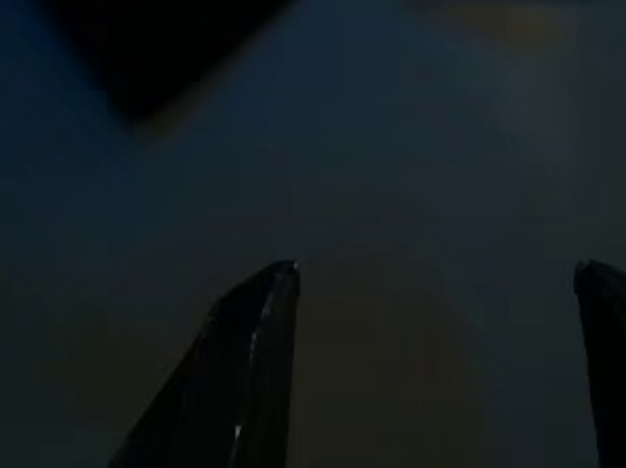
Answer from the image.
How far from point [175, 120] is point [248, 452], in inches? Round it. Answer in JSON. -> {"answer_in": 4}
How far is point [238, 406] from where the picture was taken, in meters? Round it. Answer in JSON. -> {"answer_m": 0.08}
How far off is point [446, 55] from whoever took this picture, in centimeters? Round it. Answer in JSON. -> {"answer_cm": 20}
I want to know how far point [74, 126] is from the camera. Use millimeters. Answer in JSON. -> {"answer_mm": 158}
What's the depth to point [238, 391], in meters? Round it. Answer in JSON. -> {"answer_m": 0.08}
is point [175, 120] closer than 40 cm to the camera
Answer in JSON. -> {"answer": true}
